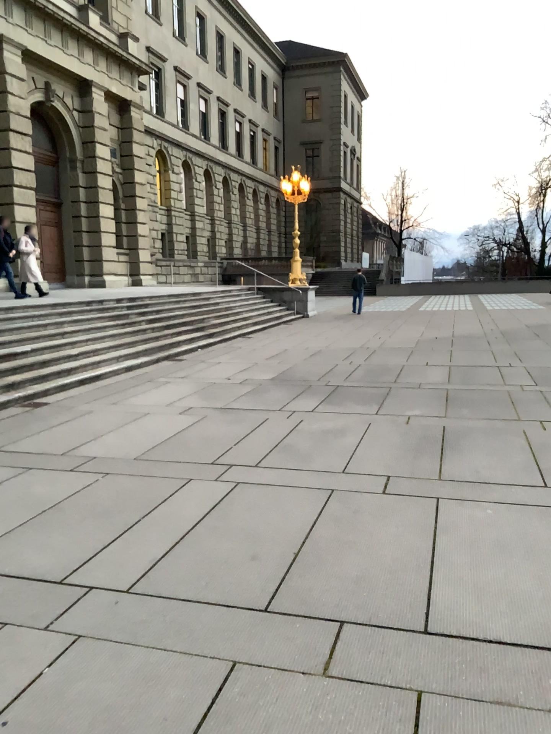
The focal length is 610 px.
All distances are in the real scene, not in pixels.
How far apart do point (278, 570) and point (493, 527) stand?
1414mm

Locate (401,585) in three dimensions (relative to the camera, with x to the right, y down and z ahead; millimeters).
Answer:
(646, 1147, 3107)

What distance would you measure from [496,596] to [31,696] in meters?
2.11

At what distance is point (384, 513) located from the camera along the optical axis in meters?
4.05

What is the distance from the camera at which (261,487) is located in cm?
462

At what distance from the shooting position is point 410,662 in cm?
249

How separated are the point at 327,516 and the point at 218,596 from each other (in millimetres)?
1190

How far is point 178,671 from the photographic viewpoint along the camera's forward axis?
8.11ft

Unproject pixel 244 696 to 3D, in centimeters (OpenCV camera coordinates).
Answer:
(-12, 128, 232)

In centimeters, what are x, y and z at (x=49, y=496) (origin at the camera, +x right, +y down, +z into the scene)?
(-166, 101, 452)

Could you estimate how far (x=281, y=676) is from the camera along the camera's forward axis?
7.97ft

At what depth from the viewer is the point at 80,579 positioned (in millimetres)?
3242

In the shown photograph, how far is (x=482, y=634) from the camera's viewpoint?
2.68 m

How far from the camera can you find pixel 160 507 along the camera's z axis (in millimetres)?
4250

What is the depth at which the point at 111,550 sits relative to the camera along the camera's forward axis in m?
3.58
